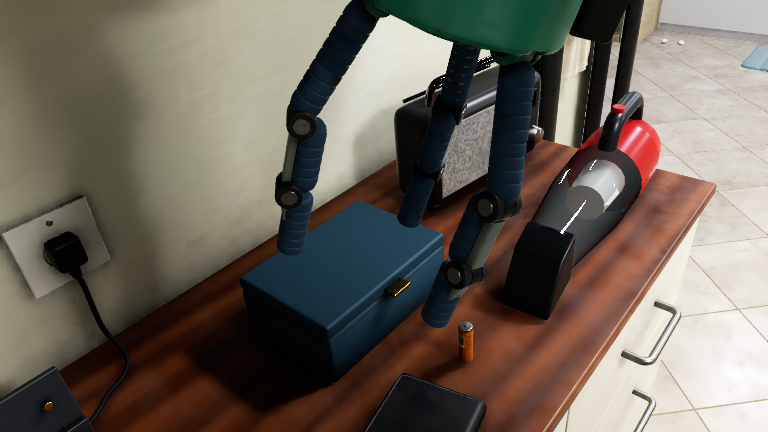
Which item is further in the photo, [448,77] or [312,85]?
[448,77]

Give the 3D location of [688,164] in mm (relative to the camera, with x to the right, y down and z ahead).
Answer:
(1375, -233, 2618)

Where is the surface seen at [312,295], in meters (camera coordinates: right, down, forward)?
(-0.075, 0.084, 0.609)

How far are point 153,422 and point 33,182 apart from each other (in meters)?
0.267

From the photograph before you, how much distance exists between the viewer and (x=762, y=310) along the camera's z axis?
183.2 centimetres

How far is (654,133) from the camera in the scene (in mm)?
837

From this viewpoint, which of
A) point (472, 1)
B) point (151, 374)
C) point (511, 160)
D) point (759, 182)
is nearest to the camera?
point (472, 1)

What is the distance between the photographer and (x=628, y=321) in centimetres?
73.0

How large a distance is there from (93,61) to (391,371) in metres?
0.439

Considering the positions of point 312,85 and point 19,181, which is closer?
point 312,85

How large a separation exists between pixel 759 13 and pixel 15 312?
4.509m

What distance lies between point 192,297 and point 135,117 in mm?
240

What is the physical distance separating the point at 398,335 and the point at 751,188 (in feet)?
7.662

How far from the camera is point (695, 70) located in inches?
139.94

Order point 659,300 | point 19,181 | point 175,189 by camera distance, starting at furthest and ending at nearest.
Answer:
point 659,300 → point 175,189 → point 19,181

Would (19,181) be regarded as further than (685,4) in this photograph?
No

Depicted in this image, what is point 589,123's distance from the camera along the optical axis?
5.260ft

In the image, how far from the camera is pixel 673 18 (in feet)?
13.594

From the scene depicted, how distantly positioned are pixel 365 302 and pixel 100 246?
30.1cm

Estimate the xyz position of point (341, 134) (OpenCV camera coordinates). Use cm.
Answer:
(-6.6, -12.6, 89.7)

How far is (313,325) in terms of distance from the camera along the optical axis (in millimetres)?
577

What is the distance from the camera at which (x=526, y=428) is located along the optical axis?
1.793ft

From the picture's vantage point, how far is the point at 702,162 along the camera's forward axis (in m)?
2.624
